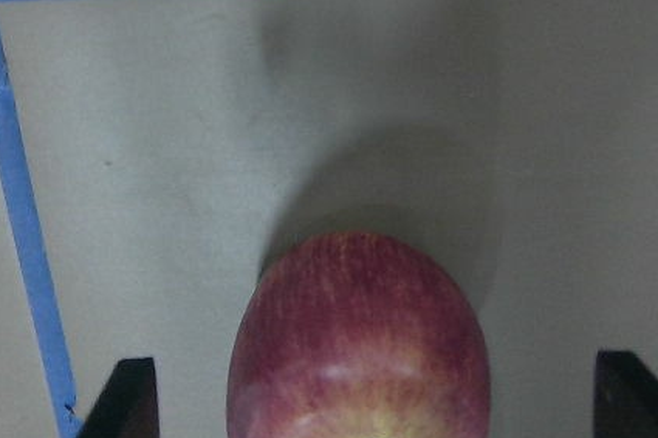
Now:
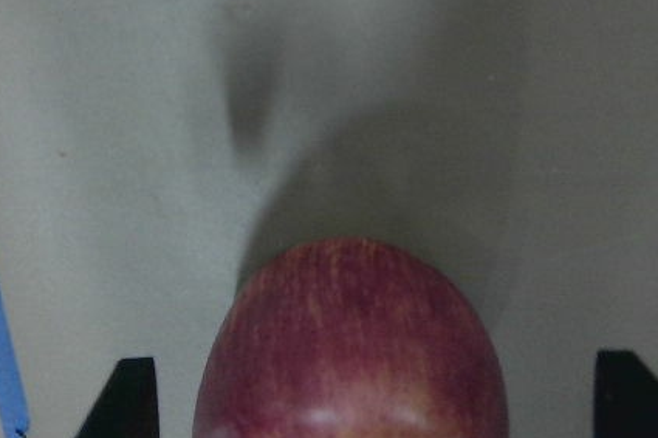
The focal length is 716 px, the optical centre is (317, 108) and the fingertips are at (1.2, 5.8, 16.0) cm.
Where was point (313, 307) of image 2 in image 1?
[326, 285]
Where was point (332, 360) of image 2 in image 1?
[343, 326]
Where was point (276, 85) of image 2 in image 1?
[290, 104]
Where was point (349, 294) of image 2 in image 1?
[355, 275]
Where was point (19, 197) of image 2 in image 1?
[70, 200]
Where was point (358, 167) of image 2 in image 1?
[361, 172]
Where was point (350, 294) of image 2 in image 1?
[357, 275]
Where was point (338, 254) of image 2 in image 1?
[345, 244]
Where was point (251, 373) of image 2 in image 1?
[277, 339]
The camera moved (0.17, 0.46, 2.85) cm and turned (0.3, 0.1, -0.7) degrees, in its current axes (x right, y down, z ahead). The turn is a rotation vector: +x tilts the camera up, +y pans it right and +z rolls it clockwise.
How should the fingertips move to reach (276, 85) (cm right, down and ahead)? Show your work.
Same point in image 1: (290, 104)
Lens distortion: small
With the camera's turn undone = (290, 104) rotated by (-0.3, -0.1, 0.7) degrees = (289, 107)
Disparity in y = 107 - 85 = 22 px
Pixels from centre = 107 - 108 = -1 px
Depth = (focal length * move down - pixels from centre * move ahead) / disparity = (716 * 0.46 - (-1) * 2.85) / 22 = (329.36 - (-2.85)) / 22 = 332.21 / 22 = 15.1 cm
Right of the camera = (x - centre x) * depth / focal length = (276 - 317) * 15.1 / 716 = -0.9 cm
Down from the camera = (y - centre y) * depth / focal length = (85 - 108) * 15.1 / 716 = -0.5 cm
Offset = (right, down, depth) - fingertips = (-0.9, -0.5, 15.1) - (1.2, 5.8, 16.0) = (-2.1, -6.3, -0.9) cm
Would closing now pinch that exact spot? no
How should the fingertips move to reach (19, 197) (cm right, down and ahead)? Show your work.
Same point in image 1: (70, 200)
Lens distortion: small
With the camera's turn undone = (70, 200) rotated by (-0.3, -0.1, 0.7) degrees = (67, 201)
Disparity in x = 67 - 19 = 48 px
Pixels from centre = 67 - 317 = -250 px
Depth = (focal length * move right - pixels from centre * move ahead) / disparity = (716 * 0.17 - (-250) * 2.85) / 48 = (121.72 - (-712.5)) / 48 = 834.22 / 48 = 17.4 cm
Right of the camera = (x - centre x) * depth / focal length = (19 - 317) * 17.4 / 716 = -7.2 cm
Down from the camera = (y - centre y) * depth / focal length = (197 - 108) * 17.4 / 716 = 2.2 cm
Offset = (right, down, depth) - fingertips = (-7.2, 2.2, 17.4) - (1.2, 5.8, 16.0) = (-8.4, -3.6, 1.4) cm
Would closing now pinch that exact spot? no
